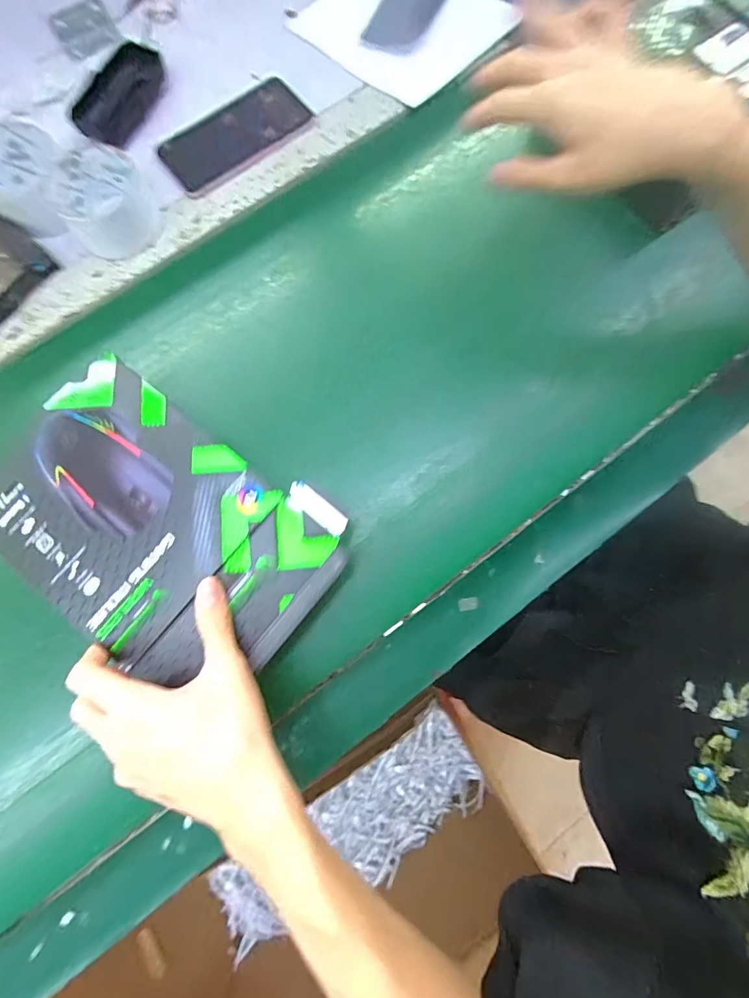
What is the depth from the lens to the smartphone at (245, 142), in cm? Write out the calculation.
Opposite edges: (170, 172), (297, 96)
Physical size across the view ~ 14.9 cm
Size in pixels = sqrt((297 - 170)**2 + (172 - 96)**2) = 148 px
Focal length ~ 400 px
Distance from the camera = focal length * physical size / size in pixels = 400 * 14.9 / 148 = 40.3 cm
